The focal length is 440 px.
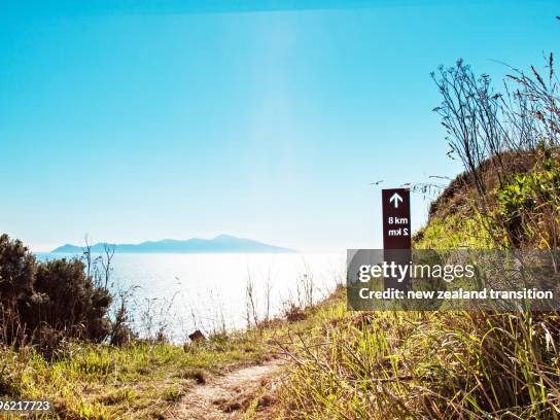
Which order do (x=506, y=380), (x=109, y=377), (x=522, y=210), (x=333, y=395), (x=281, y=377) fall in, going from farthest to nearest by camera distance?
1. (x=109, y=377)
2. (x=281, y=377)
3. (x=522, y=210)
4. (x=333, y=395)
5. (x=506, y=380)

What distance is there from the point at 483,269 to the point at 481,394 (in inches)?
26.5

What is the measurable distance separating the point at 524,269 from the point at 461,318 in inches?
18.6

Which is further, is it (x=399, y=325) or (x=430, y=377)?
(x=399, y=325)

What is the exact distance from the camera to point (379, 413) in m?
2.11

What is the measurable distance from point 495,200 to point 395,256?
1877 mm

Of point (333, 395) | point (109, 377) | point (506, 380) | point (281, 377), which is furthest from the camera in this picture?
point (109, 377)

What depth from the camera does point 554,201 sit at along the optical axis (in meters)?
2.56

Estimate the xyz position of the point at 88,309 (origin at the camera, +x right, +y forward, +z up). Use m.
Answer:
(-3.65, 8.40, -1.89)

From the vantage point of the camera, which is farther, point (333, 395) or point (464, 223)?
point (464, 223)

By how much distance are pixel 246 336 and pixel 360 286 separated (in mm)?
2234

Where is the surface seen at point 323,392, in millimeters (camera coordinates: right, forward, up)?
(280, 2779, -1167)

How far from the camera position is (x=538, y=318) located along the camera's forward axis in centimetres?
226

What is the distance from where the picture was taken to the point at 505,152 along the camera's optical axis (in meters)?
4.06

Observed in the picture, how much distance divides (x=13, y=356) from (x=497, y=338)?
4543mm

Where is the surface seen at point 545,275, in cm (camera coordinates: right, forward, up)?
(150, 244, -37)

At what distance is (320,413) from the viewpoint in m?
2.74

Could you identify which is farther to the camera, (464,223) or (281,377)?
(464,223)

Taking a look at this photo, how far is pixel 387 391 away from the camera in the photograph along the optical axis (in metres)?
2.08

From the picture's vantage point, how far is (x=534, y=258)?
2643mm

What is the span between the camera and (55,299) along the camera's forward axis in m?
8.12

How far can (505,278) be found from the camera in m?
2.31

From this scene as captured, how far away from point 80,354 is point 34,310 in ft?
8.13
